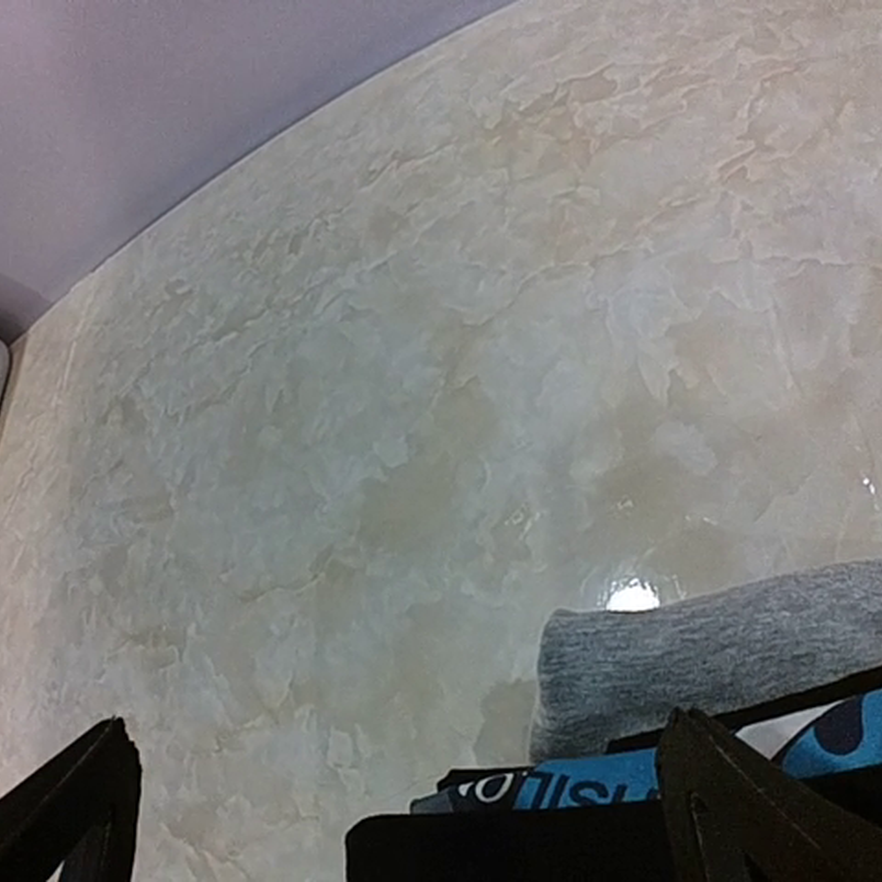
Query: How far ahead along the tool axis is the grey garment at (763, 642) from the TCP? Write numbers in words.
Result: Four centimetres
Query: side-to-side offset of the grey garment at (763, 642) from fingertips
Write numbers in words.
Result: Ten centimetres to the right
